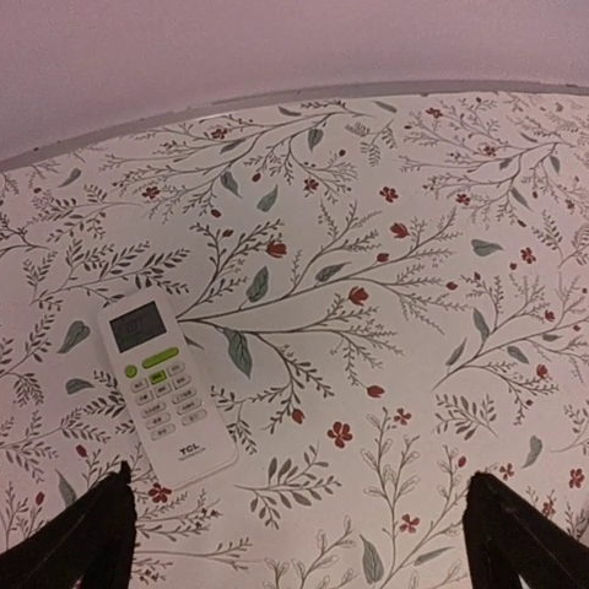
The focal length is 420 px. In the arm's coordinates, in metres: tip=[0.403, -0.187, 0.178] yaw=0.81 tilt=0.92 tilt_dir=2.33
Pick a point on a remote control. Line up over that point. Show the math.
Remote control: pixel (178, 422)
Going straight down, the gripper lands at: (282, 491)
Gap right in the image ~ -0.067 m
Gap up in the image ~ 0.041 m
Image right, in the arm's axes = (cos(yaw), sin(yaw)) = (cos(0.81), sin(0.81)) = (0.689, 0.724)
Image up, in the arm's axes = (-sin(yaw), cos(yaw)) = (-0.724, 0.689)
Move = gap right * image right + gap up * image up = -0.067 * (0.689, 0.724) + 0.041 * (-0.724, 0.689) = (-0.076, -0.020) m
Goal = tip + move = (0.403, -0.187) + (-0.076, -0.020) = (0.327, -0.207) m
Distance to move = sqrt((-0.076)**2 + (-0.020)**2) = 0.079 m
Already lined up (within 0.02 m)? 0.079 >= 0.02, so no
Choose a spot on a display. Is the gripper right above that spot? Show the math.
Display: pixel (138, 325)
Going straight down, the gripper lands at: (282, 491)
Gap right in the image ~ -0.103 m
Gap up in the image ~ 0.107 m
Image right, in the arm's axes = (cos(yaw), sin(yaw)) = (cos(0.81), sin(0.81)) = (0.689, 0.724)
Image up, in the arm's axes = (-sin(yaw), cos(yaw)) = (-0.724, 0.689)
Move = gap right * image right + gap up * image up = -0.103 * (0.689, 0.724) + 0.107 * (-0.724, 0.689) = (-0.148, -0.001) m
Goal = tip + move = (0.403, -0.187) + (-0.148, -0.001) = (0.255, -0.188) m
Distance to move = sqrt((-0.148)**2 + (-0.001)**2) = 0.148 m
Lined up (within 0.02 m)? 0.148 >= 0.02, so no
